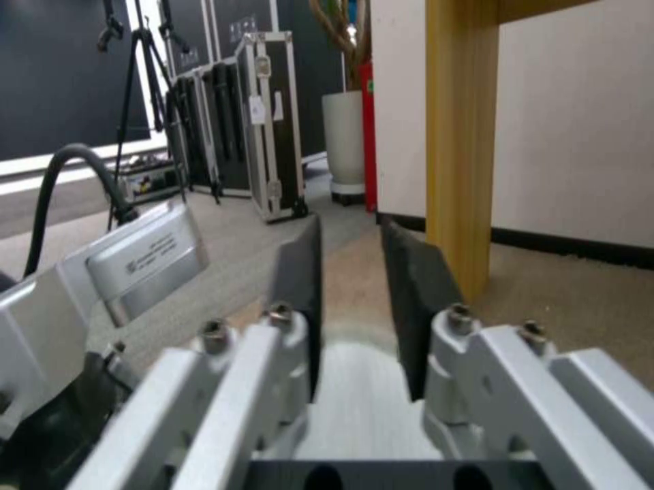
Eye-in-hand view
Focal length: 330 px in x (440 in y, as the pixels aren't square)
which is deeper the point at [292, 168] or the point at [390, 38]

point at [292, 168]

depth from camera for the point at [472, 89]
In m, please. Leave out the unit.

0.75

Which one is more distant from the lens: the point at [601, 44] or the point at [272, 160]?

point at [272, 160]

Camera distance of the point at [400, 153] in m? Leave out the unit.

1.41

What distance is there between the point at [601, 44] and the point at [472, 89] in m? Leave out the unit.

0.50

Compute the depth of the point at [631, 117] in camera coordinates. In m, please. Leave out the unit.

0.93

